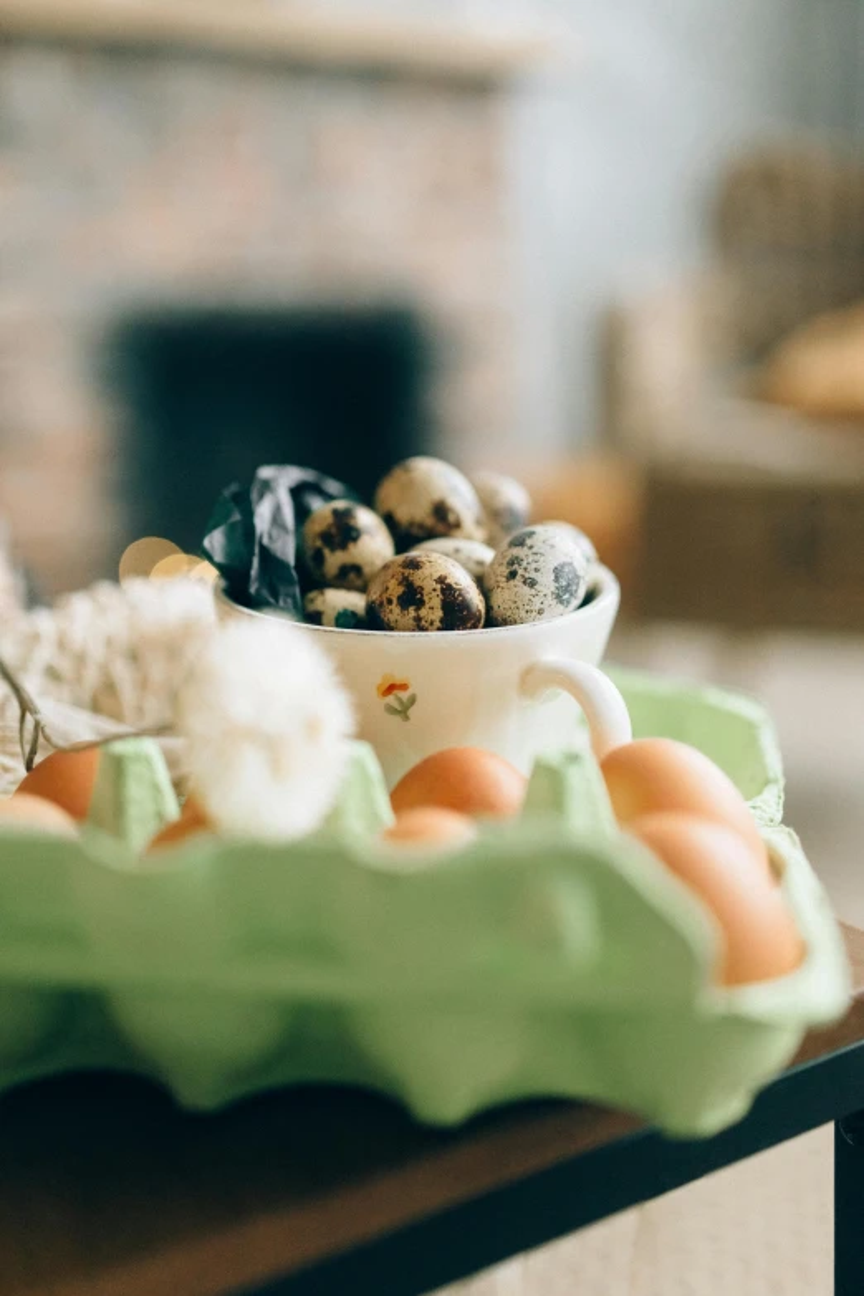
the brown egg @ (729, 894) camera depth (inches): 16.0
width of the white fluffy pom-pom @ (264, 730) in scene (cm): 4.5
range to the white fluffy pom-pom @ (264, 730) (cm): 40.1
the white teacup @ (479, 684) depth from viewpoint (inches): 19.6
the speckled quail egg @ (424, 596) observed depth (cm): 50.5
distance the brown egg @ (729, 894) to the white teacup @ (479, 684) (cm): 11.2
